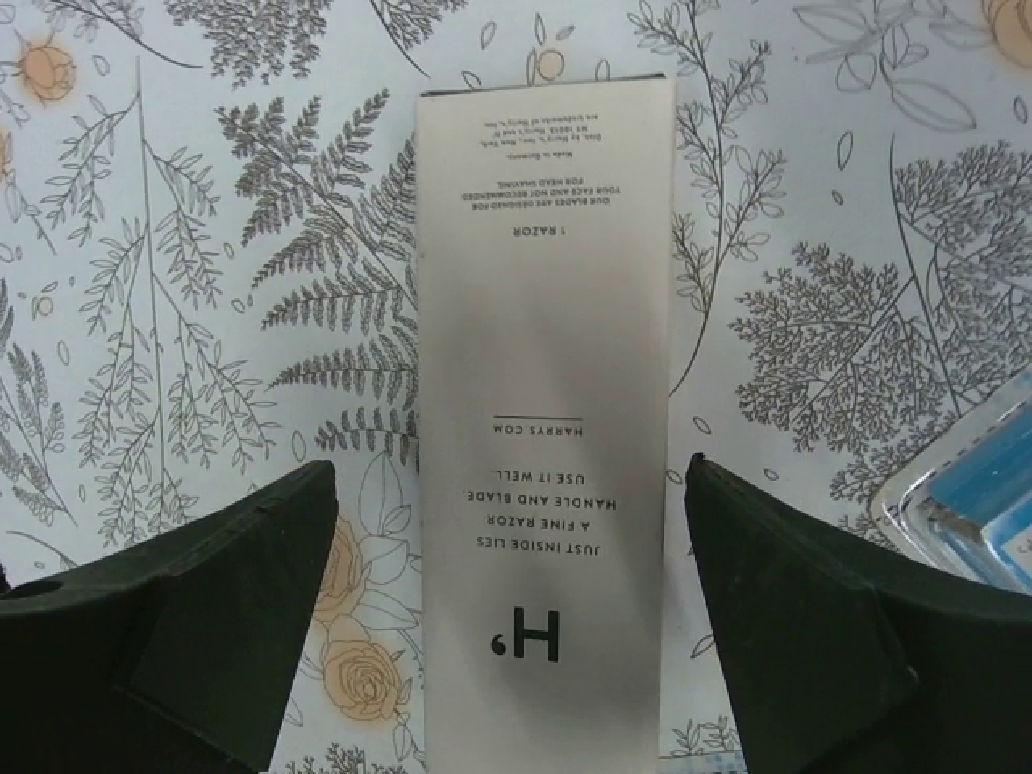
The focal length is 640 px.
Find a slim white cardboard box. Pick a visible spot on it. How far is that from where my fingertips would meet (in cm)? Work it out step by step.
Where the fingertips would meet: at (510, 475), depth ≈ 14.9 cm
Slim white cardboard box: at (545, 184), depth ≈ 13.3 cm
Forward = object depth - fingertip depth = 13.3 - 14.9 = -1.6 cm
Right of the fingertips ≈ 0.8 cm
Down from the fingertips ≈ -6.3 cm
Distance = √(forward² + right² + down²) = √((-1.6)² + 0.8² + (-6.3)²) = 6.5 cm
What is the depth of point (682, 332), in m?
0.164
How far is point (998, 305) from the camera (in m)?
0.148
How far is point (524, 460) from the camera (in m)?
0.140
